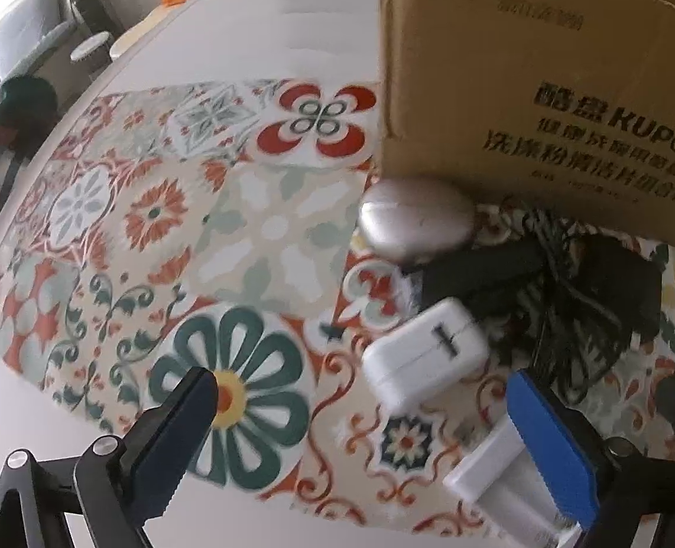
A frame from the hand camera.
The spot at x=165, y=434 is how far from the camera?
around 7.8 cm

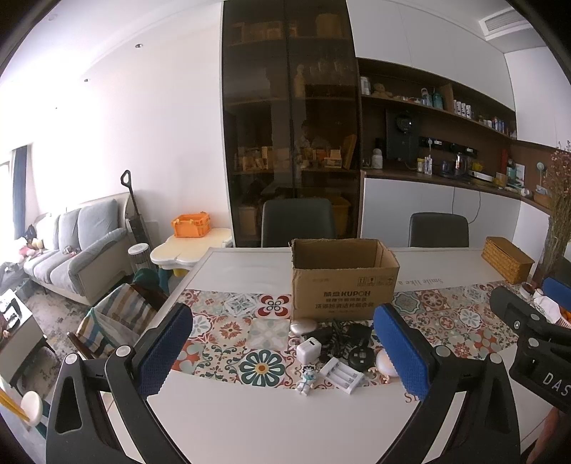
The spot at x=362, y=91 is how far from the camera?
around 116.0 cm

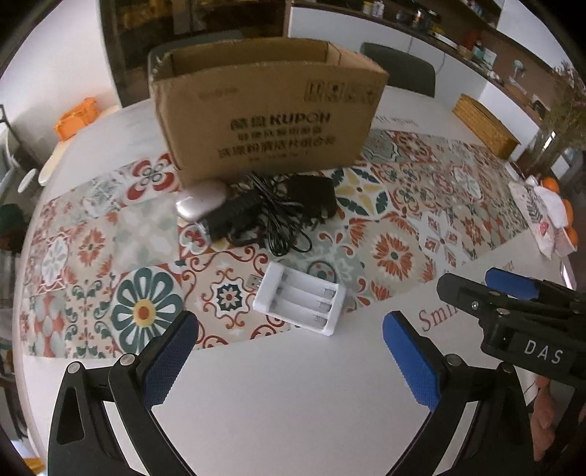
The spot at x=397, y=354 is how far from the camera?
around 8.6 cm

